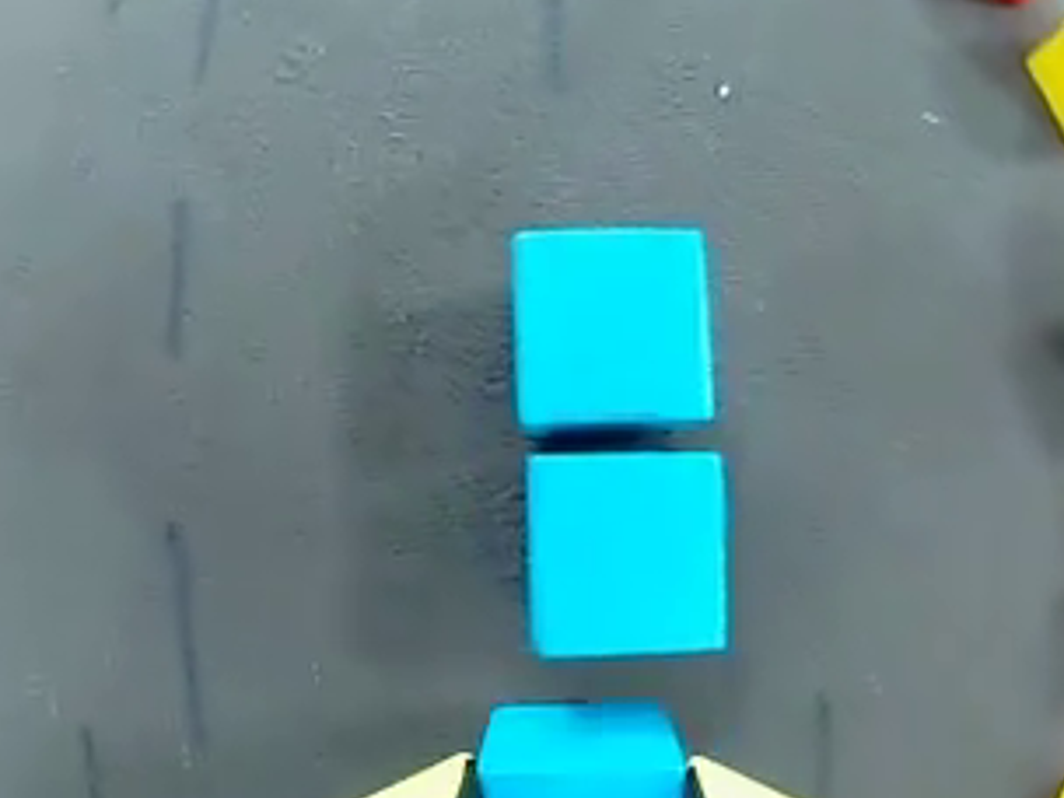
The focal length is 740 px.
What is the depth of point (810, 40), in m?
0.14
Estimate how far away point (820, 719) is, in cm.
14.1
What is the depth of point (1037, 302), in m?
0.14
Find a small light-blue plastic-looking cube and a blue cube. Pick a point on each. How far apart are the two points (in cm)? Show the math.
Small light-blue plastic-looking cube: pixel (610, 299), depth ≈ 11.0 cm
Blue cube: pixel (628, 526), depth ≈ 11.0 cm
Offset across the image ≈ 3.5 cm
Depth offset = 11.0 - 11.0 = 0.0 cm
Total distance = sqrt(offset across the image^2 + depth offset^2) = sqrt(3.5^2 + 0.0^2) = 3.5 cm
